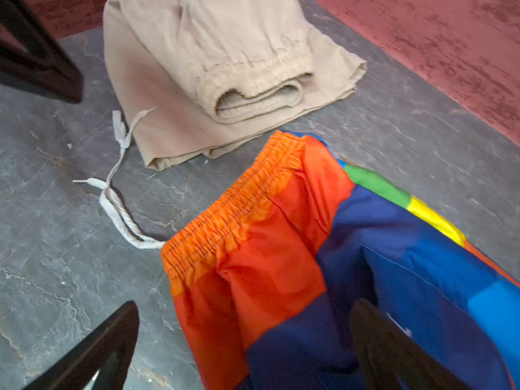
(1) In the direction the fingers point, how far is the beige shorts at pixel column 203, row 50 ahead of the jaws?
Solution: The beige shorts at pixel column 203, row 50: 23.2 centimetres.
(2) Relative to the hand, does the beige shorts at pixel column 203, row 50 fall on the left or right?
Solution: I'd say left.
